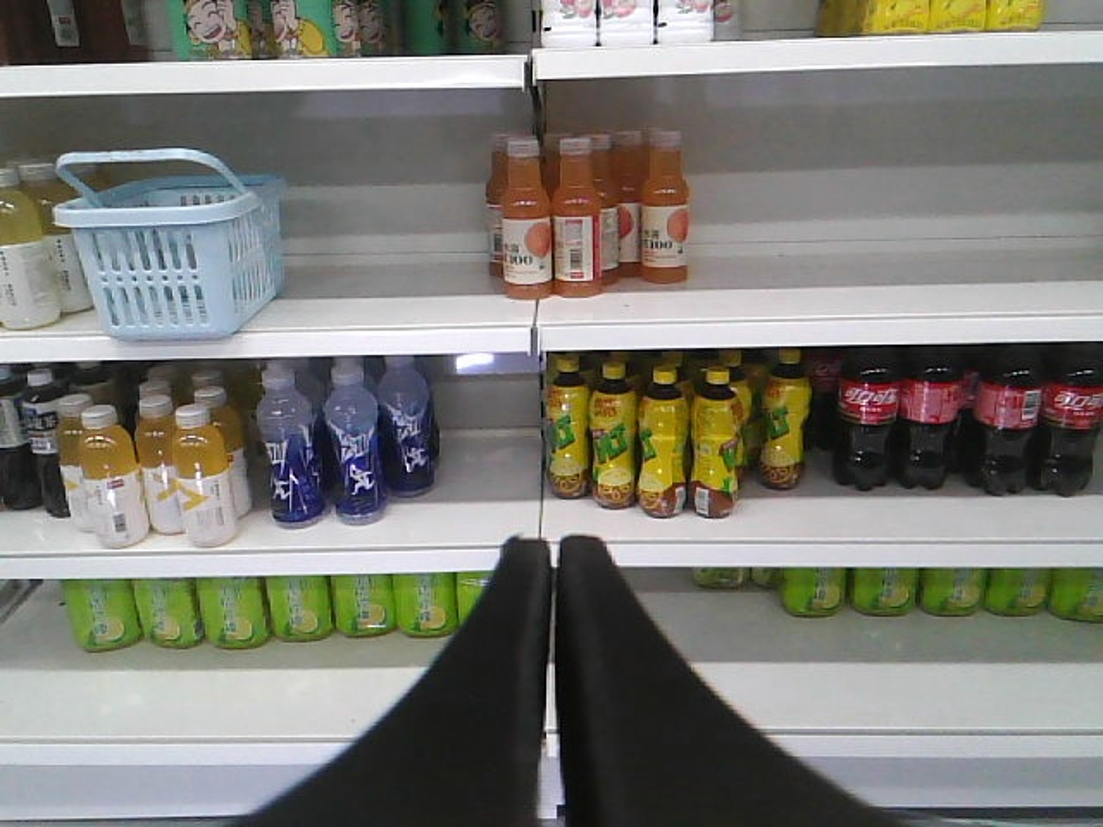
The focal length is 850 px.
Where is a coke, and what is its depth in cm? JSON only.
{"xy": [871, 369], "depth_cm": 115.6}
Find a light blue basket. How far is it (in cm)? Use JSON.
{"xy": [181, 254], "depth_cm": 92.4}
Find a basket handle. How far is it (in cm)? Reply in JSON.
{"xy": [124, 155], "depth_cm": 89.7}
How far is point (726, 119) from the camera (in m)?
1.24
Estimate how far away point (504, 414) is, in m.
1.42
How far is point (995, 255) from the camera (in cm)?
123.2
